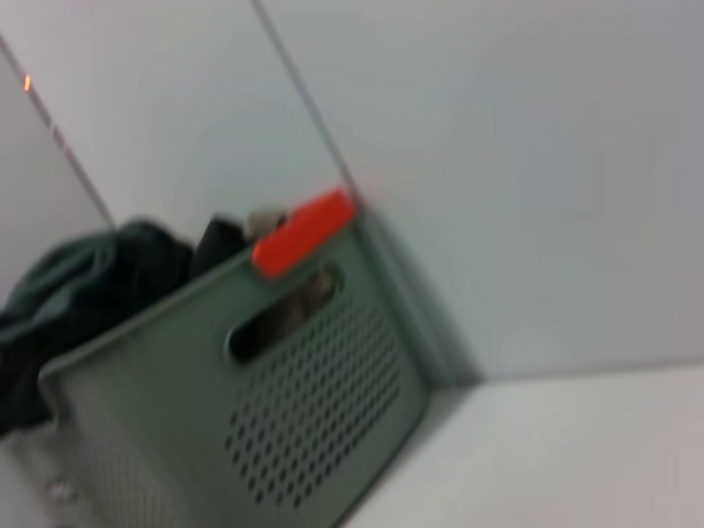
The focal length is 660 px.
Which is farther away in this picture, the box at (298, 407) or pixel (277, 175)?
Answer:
pixel (277, 175)
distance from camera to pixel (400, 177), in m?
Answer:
0.503 meters
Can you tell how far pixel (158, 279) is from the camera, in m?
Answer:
0.549 meters
